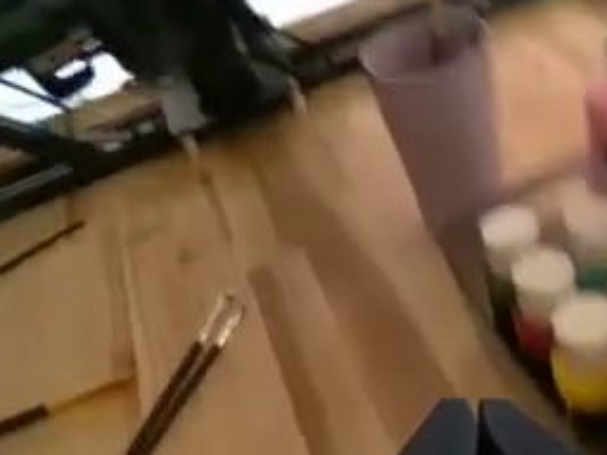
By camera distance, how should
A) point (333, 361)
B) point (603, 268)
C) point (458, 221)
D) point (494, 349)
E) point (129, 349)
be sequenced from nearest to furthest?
point (603, 268) → point (494, 349) → point (333, 361) → point (458, 221) → point (129, 349)

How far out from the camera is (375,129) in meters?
0.655

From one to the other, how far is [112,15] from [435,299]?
262 mm

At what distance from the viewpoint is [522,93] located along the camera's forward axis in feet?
2.059

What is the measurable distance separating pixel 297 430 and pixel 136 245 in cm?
25.8

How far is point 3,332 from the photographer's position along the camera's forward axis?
23.54 inches

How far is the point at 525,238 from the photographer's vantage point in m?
0.338

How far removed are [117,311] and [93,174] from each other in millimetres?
201

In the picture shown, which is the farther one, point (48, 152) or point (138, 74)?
point (48, 152)

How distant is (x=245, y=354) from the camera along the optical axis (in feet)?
1.621

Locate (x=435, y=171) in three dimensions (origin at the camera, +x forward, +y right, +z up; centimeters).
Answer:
(47.5, 8.2, 3.4)

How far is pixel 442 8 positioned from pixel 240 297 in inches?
15.57

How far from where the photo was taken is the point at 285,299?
52.3 cm

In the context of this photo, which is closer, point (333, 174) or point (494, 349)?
point (494, 349)

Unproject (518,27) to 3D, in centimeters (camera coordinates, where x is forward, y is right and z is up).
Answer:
(72.0, 20.3, 18.8)

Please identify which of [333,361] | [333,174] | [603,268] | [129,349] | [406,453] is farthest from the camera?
[333,174]

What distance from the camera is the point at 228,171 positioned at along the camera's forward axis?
2.222 ft

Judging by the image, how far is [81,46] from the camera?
52.4 cm

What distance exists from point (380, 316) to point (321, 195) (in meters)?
0.152

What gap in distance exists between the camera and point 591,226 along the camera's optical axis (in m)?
0.330

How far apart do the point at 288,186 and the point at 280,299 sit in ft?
0.442

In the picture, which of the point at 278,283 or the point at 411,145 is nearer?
the point at 411,145

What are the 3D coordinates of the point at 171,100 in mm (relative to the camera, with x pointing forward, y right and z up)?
(747, -118, 116)
